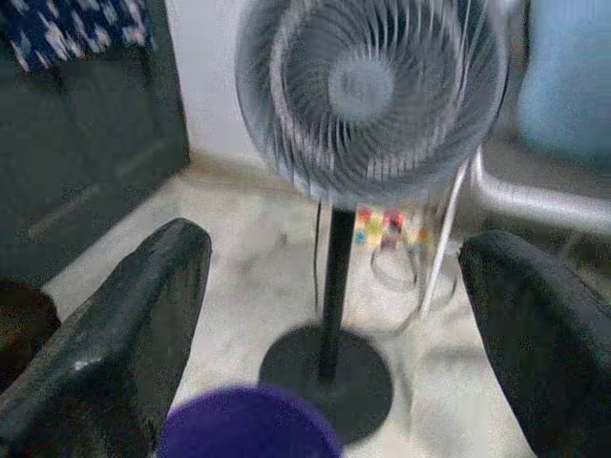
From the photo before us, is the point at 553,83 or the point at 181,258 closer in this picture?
the point at 181,258

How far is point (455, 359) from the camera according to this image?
0.891 m

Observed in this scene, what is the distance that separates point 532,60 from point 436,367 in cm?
73.4

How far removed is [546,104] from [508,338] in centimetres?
98.1

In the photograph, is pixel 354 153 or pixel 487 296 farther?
pixel 354 153

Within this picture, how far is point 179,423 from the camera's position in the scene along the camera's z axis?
51.9 cm

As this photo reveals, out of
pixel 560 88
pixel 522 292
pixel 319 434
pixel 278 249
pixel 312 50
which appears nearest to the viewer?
pixel 522 292

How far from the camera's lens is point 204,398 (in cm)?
52.4

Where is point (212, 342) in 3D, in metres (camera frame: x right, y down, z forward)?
(-0.224, 0.276, 0.916)

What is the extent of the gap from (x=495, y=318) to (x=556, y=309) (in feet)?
0.068

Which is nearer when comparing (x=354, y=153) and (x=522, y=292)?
(x=522, y=292)

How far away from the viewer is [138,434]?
65mm

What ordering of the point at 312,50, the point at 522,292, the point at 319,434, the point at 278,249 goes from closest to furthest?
the point at 522,292 → the point at 312,50 → the point at 319,434 → the point at 278,249

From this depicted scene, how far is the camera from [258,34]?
0.373 m

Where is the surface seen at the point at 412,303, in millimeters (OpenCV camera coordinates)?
(279, 205, 1011)

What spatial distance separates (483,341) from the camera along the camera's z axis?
0.094 metres

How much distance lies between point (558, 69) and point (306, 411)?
873mm

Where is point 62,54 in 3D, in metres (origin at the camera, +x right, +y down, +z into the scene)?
(-0.554, -0.389, 0.869)

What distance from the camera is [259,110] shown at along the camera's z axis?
1.350 ft

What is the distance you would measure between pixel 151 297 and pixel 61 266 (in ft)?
3.860

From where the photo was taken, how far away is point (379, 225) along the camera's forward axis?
1.250 m

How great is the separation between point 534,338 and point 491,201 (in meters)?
0.811

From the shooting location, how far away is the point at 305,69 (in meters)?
0.387
